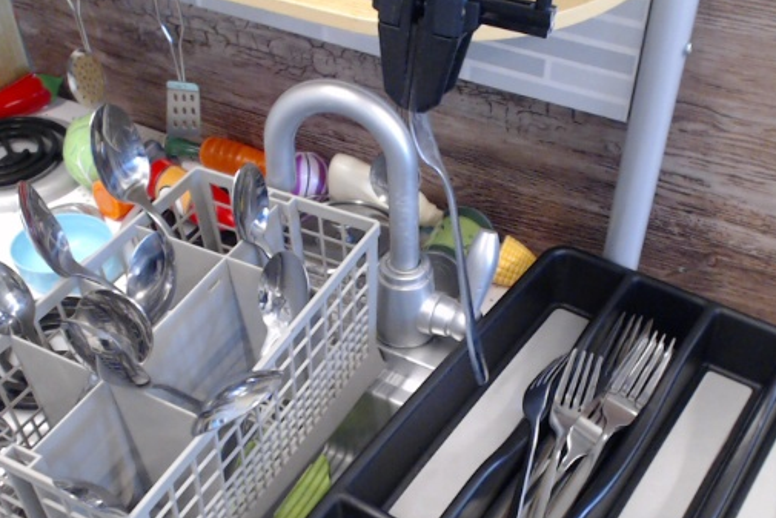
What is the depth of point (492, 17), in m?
0.369
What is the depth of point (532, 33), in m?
0.367
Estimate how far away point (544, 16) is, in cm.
36.2
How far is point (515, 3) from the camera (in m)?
0.365
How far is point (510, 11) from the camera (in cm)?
36.5
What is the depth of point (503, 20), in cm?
36.9
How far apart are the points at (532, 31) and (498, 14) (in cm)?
1.5
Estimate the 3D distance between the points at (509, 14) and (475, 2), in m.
0.014
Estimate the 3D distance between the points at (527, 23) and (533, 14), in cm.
0.4
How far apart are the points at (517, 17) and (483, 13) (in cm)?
1.4
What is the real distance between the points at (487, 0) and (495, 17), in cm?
0.7
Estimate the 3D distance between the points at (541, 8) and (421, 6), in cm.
4.9
